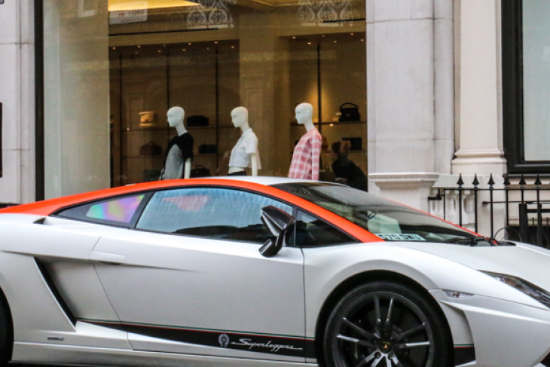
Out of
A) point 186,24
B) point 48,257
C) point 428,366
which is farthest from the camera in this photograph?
point 186,24

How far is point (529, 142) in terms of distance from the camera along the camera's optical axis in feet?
40.7

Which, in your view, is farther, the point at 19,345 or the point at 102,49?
the point at 102,49

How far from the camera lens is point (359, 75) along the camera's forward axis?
1300cm

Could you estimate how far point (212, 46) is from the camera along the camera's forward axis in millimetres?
13895

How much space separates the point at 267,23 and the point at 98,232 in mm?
7469

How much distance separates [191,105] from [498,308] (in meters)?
8.78

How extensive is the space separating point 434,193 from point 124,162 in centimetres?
439

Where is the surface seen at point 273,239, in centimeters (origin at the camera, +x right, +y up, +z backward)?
(-1, -31, -616)

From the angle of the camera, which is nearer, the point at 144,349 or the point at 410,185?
the point at 144,349

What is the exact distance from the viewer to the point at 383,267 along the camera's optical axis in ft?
19.0

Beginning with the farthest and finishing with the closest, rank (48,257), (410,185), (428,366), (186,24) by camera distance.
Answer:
(186,24), (410,185), (48,257), (428,366)

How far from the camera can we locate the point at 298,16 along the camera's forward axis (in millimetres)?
13583

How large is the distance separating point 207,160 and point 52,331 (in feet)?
23.7

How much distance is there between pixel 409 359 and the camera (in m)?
5.74

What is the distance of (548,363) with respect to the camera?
5.50m

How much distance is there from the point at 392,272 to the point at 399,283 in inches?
2.7

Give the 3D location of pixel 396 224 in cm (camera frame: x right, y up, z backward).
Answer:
(71, -24, -638)

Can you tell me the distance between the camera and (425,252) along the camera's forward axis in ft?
19.2

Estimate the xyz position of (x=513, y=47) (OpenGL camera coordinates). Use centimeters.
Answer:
(270, 154, -1233)

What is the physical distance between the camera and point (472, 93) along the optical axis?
12.3 m

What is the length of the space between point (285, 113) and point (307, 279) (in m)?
7.52

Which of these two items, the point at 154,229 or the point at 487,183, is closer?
the point at 154,229
